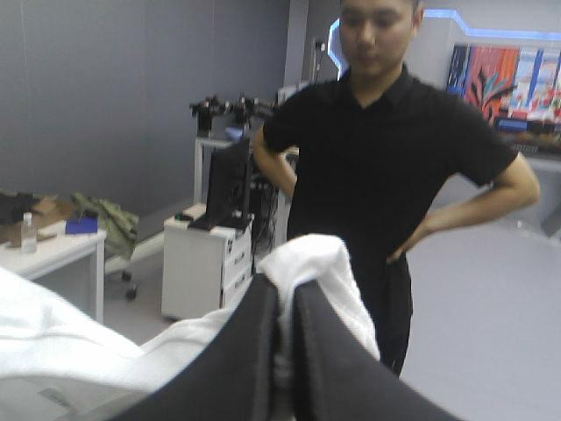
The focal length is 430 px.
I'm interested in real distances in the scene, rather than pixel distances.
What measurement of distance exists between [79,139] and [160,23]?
119.4 centimetres

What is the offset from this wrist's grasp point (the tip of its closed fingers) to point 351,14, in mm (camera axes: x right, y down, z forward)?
(153, -412, 819)

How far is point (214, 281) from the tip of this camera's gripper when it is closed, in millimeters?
2768

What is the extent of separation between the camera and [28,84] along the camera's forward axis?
2.597m

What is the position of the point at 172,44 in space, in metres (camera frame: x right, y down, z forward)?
(-0.908, -1.235, 3.687)

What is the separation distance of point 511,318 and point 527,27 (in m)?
3.037

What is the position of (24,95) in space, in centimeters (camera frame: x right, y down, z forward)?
(-150.9, -56.3, 259.3)

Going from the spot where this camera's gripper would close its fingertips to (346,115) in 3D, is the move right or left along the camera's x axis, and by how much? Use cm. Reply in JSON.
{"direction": "right", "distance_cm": 16.8}

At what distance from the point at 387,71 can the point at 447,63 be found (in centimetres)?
417.7

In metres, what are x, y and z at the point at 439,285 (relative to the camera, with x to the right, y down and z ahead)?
(1.271, 0.757, 3.458)

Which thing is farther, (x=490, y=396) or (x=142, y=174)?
(x=142, y=174)

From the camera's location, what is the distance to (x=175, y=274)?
2.879m

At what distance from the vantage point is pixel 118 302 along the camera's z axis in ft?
10.210

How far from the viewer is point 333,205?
115.3 cm

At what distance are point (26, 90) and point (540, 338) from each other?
3.577m

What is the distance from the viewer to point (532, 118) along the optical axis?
15.022ft

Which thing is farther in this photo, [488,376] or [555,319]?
[555,319]

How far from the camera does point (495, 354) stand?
264.2 centimetres

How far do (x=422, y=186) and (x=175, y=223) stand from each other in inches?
79.29

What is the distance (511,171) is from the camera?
40.44 inches

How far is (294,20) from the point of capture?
568.3cm

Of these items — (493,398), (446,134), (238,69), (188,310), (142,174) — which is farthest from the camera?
(238,69)

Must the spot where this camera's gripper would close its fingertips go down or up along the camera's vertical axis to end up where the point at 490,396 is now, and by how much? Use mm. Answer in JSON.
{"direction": "down", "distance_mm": 1046}

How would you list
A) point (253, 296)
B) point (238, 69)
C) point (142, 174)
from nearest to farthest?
point (253, 296)
point (142, 174)
point (238, 69)

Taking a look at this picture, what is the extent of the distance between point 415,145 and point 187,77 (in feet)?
10.746

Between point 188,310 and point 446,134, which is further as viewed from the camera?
point 188,310

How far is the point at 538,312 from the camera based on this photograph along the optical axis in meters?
3.169
